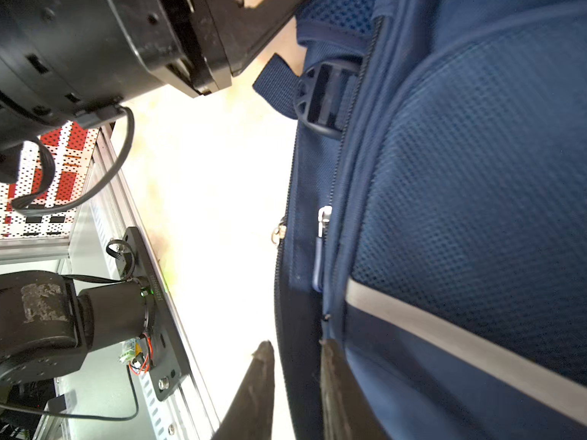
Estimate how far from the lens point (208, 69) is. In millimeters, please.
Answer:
The camera is 108 mm from point (208, 69).
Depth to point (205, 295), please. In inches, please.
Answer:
Point (205, 295) sits about 10 in away.
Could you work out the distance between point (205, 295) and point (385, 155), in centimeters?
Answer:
That's roughly 23 cm.
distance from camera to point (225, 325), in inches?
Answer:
I'd say 9 in.
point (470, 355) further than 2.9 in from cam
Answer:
yes
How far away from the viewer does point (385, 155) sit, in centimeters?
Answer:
Roughly 10 cm from the viewpoint.
